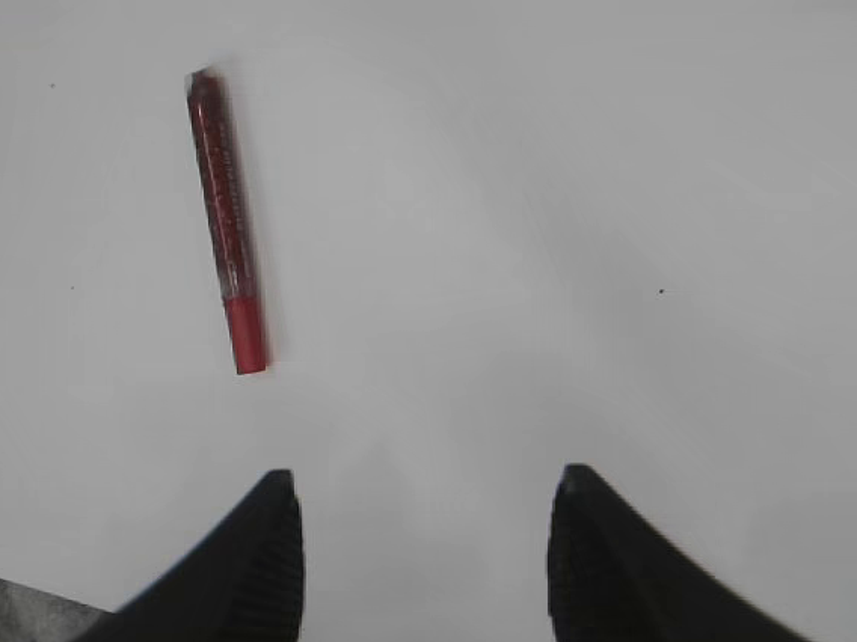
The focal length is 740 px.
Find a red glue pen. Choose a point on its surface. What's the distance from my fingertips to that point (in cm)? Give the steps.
Where the fingertips would meet: at (421, 487), depth: about 12.1 cm
Red glue pen: at (228, 219), depth: about 31.1 cm
Ahead = object depth - fingertip depth = 31.1 - 12.1 = 19.0 cm
Right of the fingertips: about -8.3 cm
Down from the fingertips: about -7.3 cm
Total distance = sqrt(ahead^2 + right^2 + down^2) = sqrt(19.0^2 + (-8.3)^2 + (-7.3)^2) = 22.0 cm
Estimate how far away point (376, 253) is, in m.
0.31
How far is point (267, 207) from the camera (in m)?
0.32
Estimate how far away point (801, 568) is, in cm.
28.6
